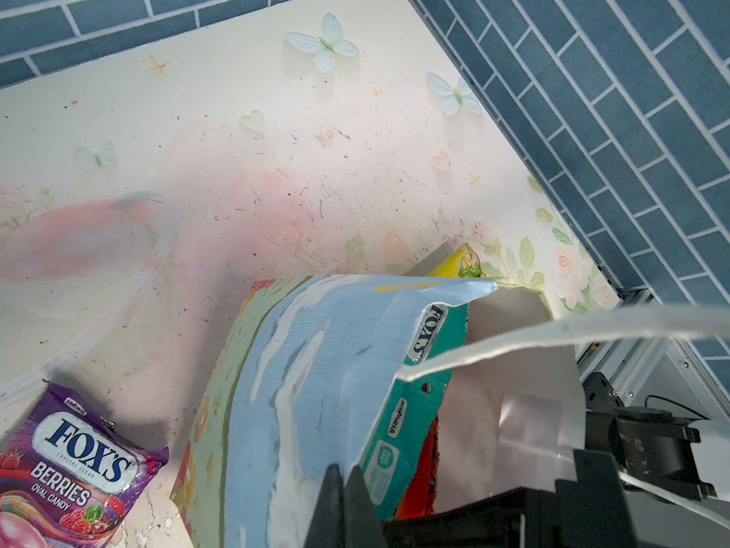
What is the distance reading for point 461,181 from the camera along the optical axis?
0.52 m

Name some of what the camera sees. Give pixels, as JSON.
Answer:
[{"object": "red bag", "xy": [424, 469]}, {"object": "teal packet", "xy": [408, 403]}, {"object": "white cord handle", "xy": [602, 327]}]

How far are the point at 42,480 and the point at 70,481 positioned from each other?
22mm

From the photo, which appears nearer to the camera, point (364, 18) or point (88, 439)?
point (88, 439)

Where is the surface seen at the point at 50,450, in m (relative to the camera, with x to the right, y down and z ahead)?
(-0.282, 0.147, 0.244)

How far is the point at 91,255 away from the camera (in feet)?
1.03

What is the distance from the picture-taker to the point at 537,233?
0.55 meters

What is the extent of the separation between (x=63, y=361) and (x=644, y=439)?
57.0cm

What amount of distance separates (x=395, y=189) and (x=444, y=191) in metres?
0.09

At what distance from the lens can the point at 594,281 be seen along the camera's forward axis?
573 mm

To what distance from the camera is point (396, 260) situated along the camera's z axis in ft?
1.44

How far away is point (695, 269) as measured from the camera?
0.54m

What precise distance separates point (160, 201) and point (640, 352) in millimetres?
771

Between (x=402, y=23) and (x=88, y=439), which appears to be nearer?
(x=88, y=439)

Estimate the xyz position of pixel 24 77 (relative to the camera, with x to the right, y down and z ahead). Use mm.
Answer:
(-408, -221, 352)

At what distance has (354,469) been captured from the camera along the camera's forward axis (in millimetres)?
85

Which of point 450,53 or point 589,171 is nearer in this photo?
point 589,171

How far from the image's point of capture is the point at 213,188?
0.38m
